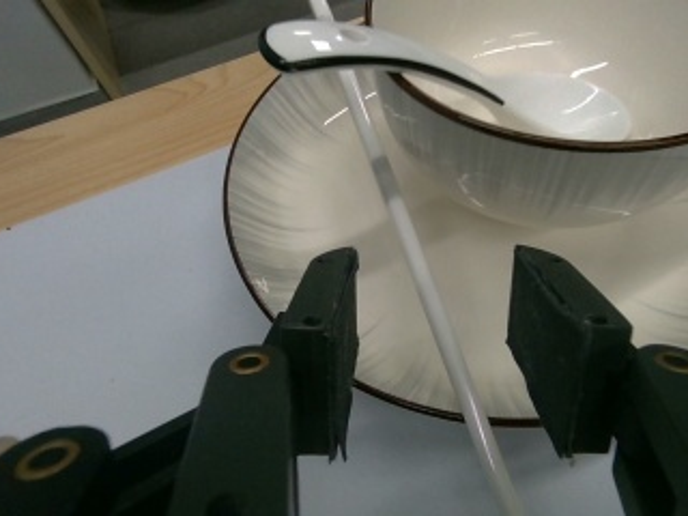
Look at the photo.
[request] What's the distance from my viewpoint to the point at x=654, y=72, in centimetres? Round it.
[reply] About 15 cm.
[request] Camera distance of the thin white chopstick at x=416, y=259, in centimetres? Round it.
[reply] About 13 cm.
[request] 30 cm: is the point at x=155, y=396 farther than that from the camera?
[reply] Nope.
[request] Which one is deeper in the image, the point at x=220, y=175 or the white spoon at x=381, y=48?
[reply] The point at x=220, y=175.
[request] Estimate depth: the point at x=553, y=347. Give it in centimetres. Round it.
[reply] About 8 cm.
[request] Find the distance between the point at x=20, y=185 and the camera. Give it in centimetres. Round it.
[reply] About 25 cm.
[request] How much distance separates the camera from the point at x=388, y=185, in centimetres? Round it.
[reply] About 14 cm.
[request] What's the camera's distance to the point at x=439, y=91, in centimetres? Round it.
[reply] About 12 cm.
